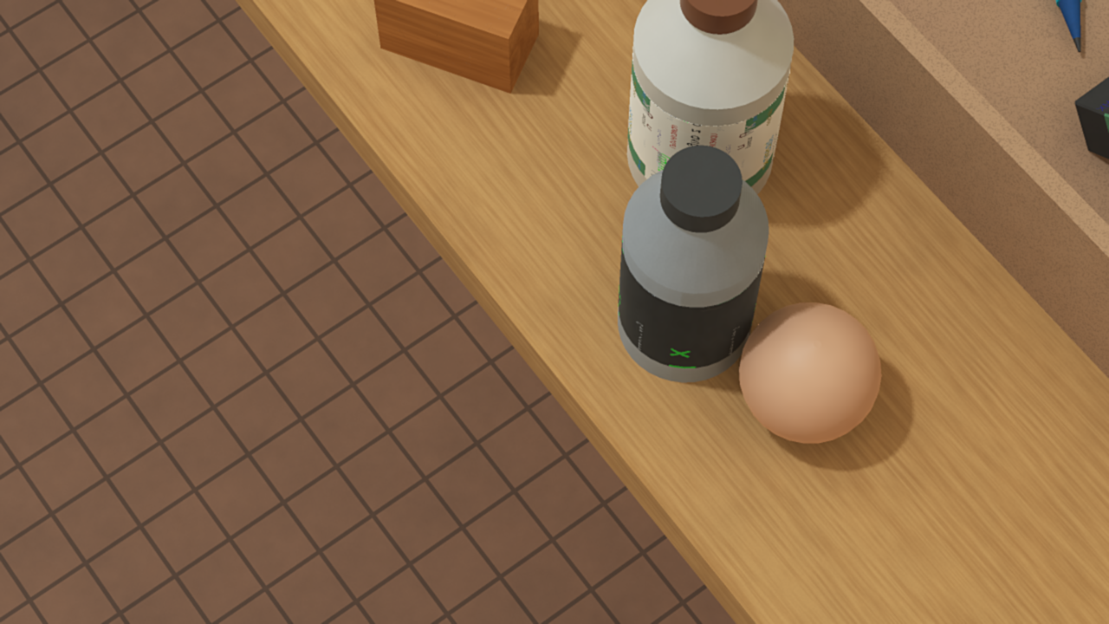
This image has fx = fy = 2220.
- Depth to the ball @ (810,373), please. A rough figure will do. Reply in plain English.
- About 86 cm.
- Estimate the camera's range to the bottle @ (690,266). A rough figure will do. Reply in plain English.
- It's 84 cm away.
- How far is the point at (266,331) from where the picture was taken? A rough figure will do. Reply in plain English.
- The camera is 188 cm from the point at (266,331).
